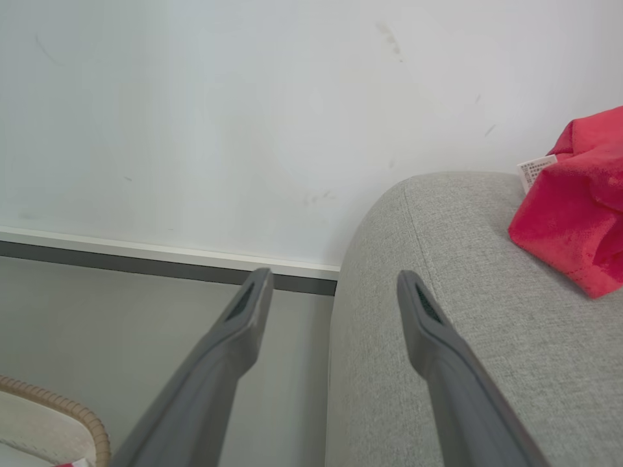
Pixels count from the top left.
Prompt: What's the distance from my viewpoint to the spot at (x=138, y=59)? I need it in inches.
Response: 16.4in

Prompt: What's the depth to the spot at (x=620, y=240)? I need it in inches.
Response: 6.1in

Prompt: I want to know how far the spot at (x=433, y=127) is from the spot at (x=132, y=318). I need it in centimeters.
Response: 55.2cm

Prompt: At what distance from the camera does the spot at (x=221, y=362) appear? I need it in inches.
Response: 2.8in

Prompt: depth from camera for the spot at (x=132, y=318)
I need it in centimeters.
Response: 53.2cm

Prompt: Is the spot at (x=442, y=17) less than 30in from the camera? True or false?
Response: true

